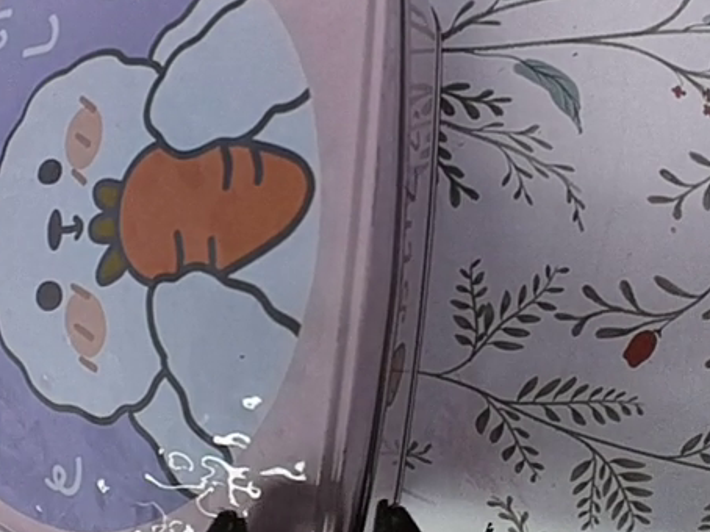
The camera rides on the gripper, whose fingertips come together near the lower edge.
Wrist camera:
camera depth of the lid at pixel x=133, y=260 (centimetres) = 11.0
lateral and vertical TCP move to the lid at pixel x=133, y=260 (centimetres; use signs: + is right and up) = [-3.8, +4.0]
